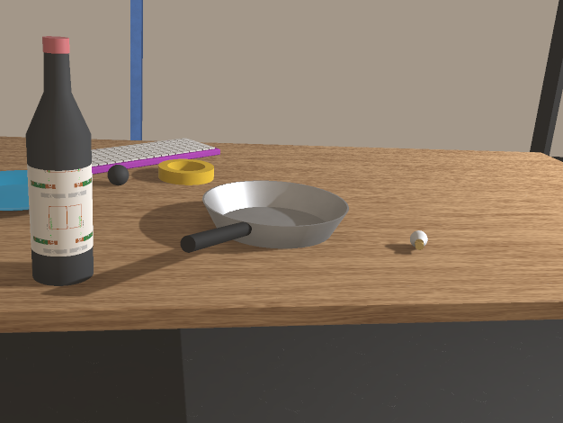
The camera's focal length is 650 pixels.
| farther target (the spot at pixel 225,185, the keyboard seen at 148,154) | keyboard seen at 148,154 |
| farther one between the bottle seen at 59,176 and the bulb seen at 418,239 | bulb |
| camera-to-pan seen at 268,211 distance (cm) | 115 |
